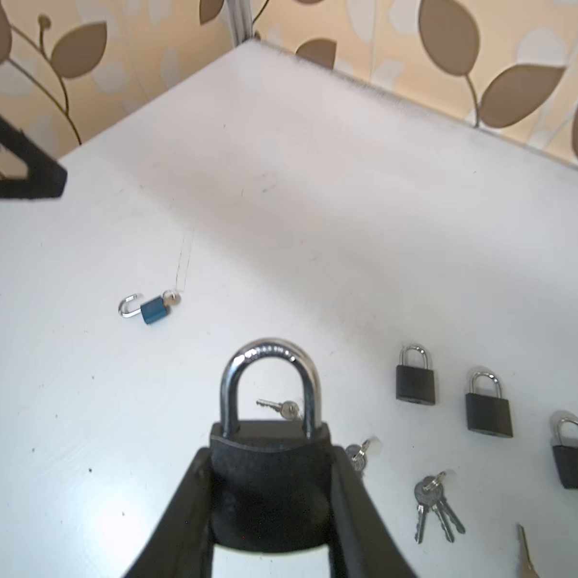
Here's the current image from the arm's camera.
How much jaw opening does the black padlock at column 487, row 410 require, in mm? About 35 mm.
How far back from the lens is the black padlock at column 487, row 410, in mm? About 275 mm.
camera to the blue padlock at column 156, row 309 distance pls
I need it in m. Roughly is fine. About 0.36 m.
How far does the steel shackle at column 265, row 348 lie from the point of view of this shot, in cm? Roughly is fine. About 9 cm.
